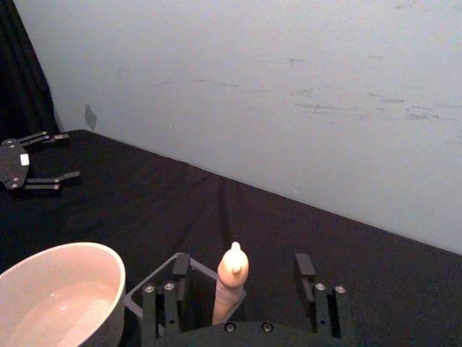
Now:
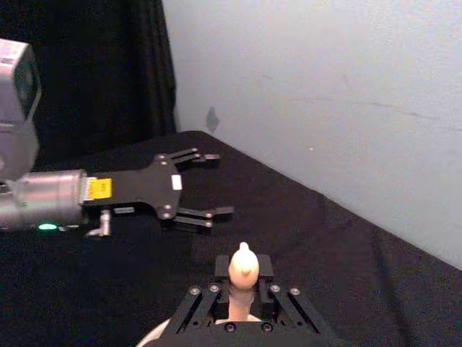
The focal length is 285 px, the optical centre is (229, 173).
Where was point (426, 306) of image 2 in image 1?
[248, 221]
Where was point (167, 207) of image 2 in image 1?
[15, 179]
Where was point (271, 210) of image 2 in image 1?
[141, 182]
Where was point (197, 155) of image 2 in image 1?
[47, 136]
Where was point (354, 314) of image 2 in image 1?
[196, 237]
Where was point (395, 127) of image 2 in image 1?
[217, 96]
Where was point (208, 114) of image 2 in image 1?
[86, 112]
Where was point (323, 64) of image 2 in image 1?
[161, 53]
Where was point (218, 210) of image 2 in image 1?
[65, 176]
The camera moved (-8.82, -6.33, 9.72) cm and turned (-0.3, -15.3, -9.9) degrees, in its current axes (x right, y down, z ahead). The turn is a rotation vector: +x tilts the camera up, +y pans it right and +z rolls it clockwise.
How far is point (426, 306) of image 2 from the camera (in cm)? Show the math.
In image 1: (248, 221)
Lens distortion: small
With the camera's turn undone = (248, 221) rotated by (0.3, 15.3, 9.9) degrees = (318, 231)
Shift in x = 318 - 426 = -108 px
Pixels from centre = 318 - 229 = 89 px
Depth = (focal length * move right - pixels from centre * move ahead) / shift = (285 * (-8.82) - 89 * 9.72) / (-108) = (-2513.7 - 865.08) / (-108) = -3378.78 / (-108) = 31.3 cm
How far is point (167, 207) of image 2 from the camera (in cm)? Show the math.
In image 1: (15, 179)
Lens distortion: small
With the camera's turn undone = (15, 179) rotated by (0.3, 15.3, 9.9) degrees = (118, 151)
Shift in y = 151 - 207 = -56 px
Pixels from centre = 151 - 173 = -22 px
Depth = (focal length * move down - pixels from centre * move ahead) / shift = (285 * (-6.33) - (-22) * 9.72) / (-56) = (-1804.05 - (-213.84)) / (-56) = -1590.21 / (-56) = 28.4 cm
